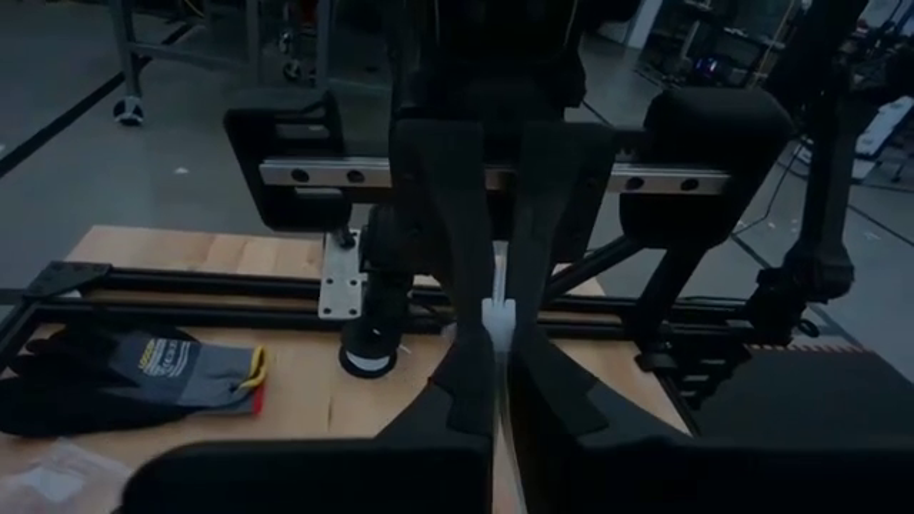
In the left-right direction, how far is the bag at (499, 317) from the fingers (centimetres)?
Left 0.1 cm.
